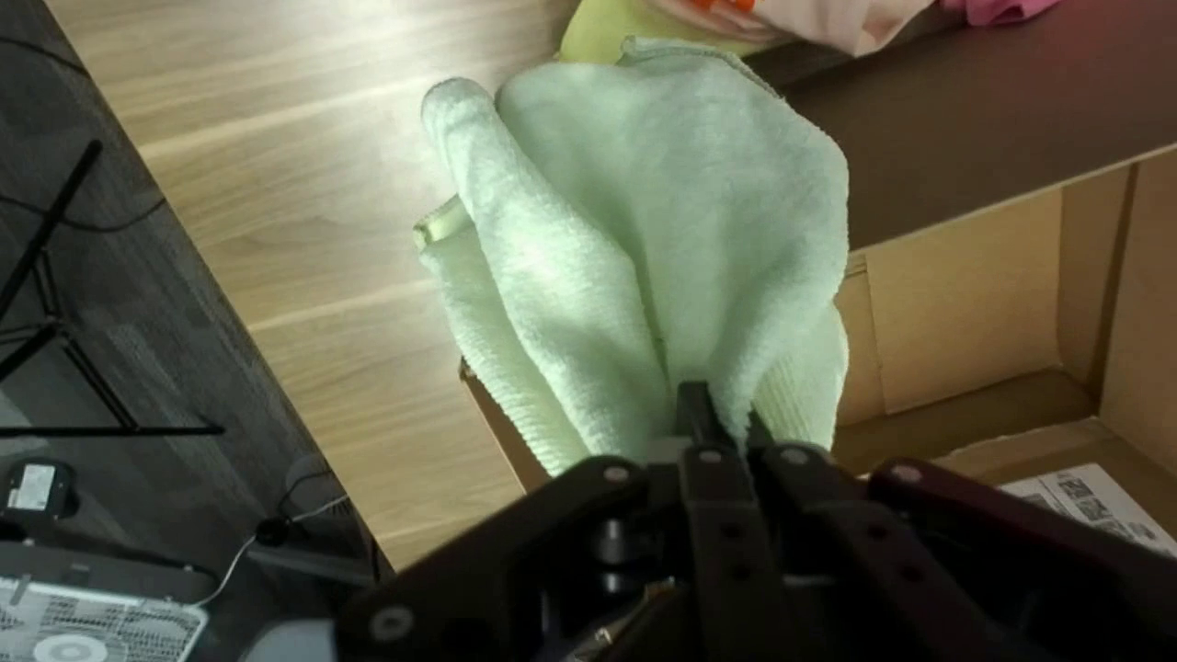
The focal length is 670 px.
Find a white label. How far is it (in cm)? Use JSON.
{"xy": [34, 488], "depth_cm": 155.8}
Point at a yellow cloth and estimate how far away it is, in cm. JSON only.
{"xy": [599, 33], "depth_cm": 48.3}
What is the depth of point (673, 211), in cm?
18.1
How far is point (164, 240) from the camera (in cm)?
132.9
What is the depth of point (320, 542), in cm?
175.5
